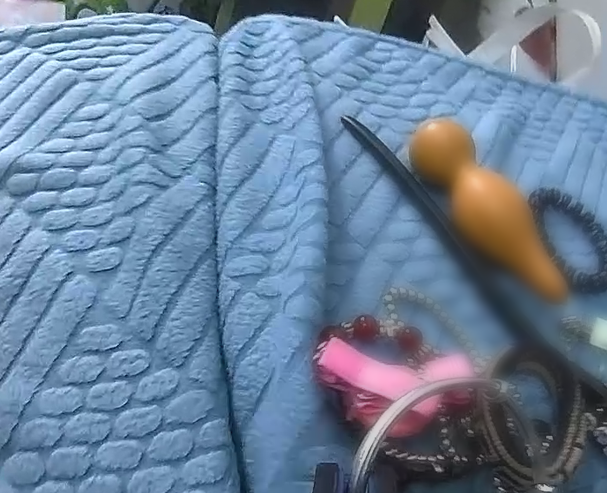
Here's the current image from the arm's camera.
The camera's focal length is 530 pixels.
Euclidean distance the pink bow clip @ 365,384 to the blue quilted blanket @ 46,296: 10.2 cm
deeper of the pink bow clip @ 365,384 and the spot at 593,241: the spot at 593,241
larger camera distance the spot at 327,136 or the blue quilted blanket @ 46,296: the spot at 327,136
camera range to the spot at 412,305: 18.2 cm
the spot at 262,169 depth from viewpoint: 19.8 cm
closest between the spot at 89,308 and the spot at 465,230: the spot at 89,308
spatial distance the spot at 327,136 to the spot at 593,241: 13.6 cm
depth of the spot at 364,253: 18.9 cm
